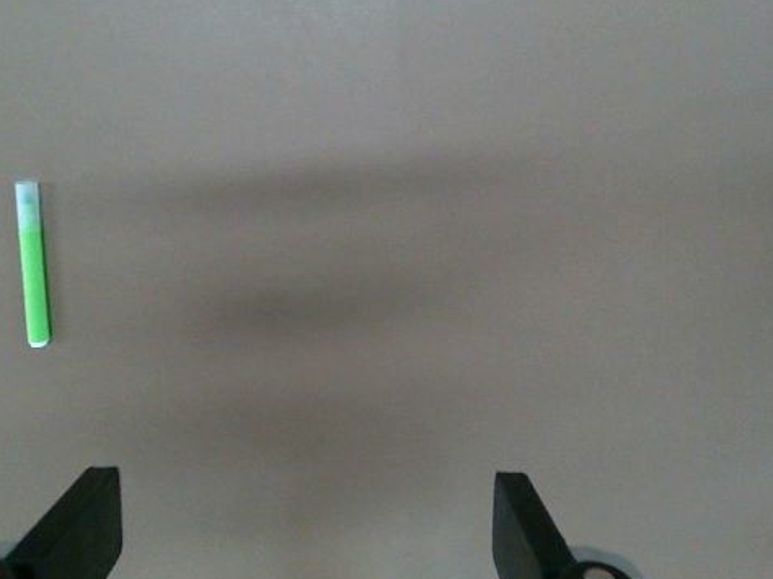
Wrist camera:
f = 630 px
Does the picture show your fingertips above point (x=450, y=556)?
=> Yes.
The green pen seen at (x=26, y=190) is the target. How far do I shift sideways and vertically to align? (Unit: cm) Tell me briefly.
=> Approximately 23.0 cm left and 7.6 cm up.
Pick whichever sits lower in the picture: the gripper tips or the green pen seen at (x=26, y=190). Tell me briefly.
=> The gripper tips are lower in the picture.
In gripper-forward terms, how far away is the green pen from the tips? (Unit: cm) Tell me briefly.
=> Roughly 31.1 cm ahead of the tips.
